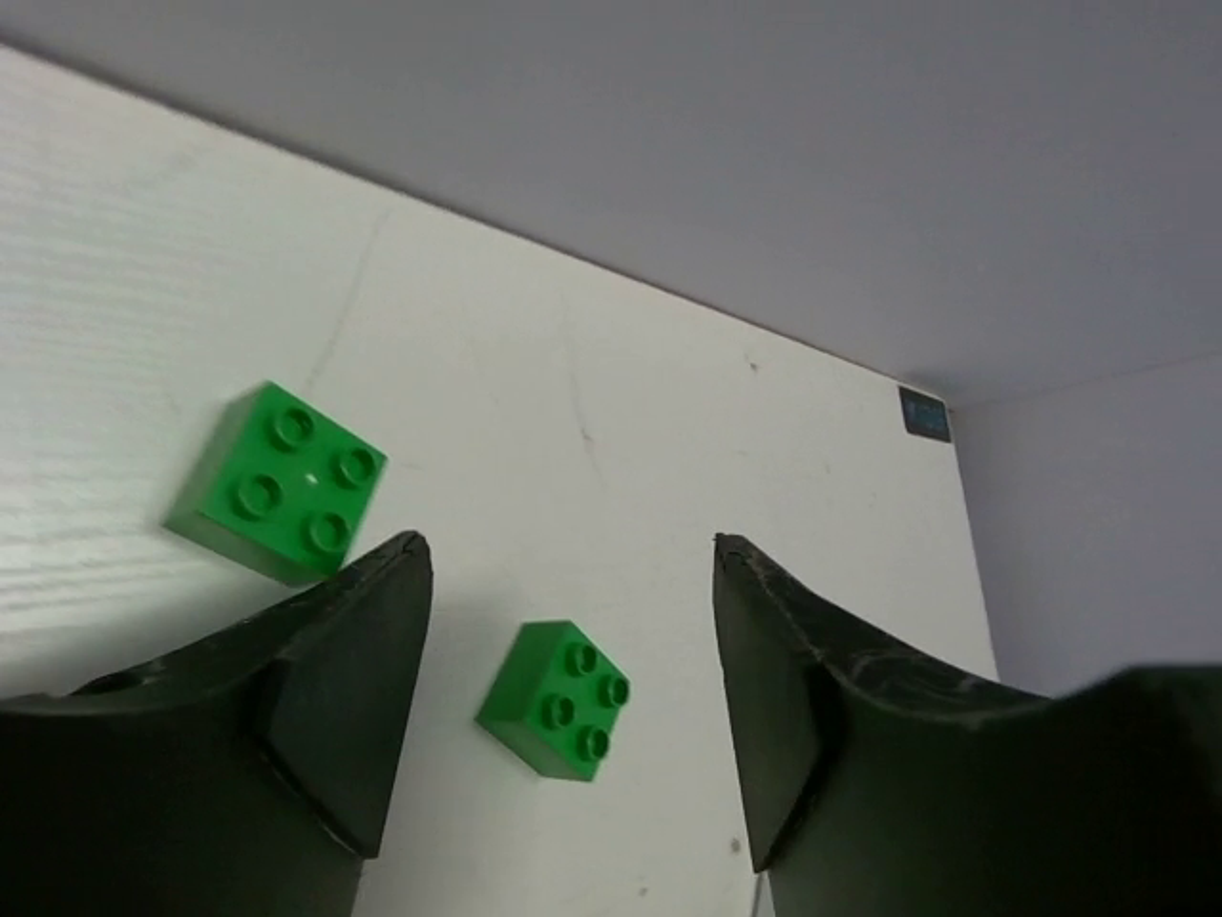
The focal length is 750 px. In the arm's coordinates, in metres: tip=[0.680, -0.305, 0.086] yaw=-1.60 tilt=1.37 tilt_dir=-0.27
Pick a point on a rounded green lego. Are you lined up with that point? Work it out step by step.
Rounded green lego: pixel (256, 491)
Where the gripper would land if lowered vertically: (388, 590)
Offset right in the picture ≈ -0.045 m
Offset up in the picture ≈ 0.010 m
Picture right, in the arm's axes = (cos(yaw), sin(yaw)) = (cos(-1.60), sin(-1.60)) = (-0.029, -1.000)
Picture up, in the arm's axes = (-sin(yaw), cos(yaw)) = (1.000, -0.029)
Move = offset right · picture right + offset up · picture up = -0.045 · (-0.029, -1.000) + 0.010 · (1.000, -0.029) = (0.011, 0.045) m
New position = tip + move = (0.680, -0.305) + (0.011, 0.045) = (0.691, -0.260) m
Length of the move = √(0.011² + 0.045²) = 0.046 m
Lined up (within 0.02 m)? 0.046 ≥ 0.02, so no
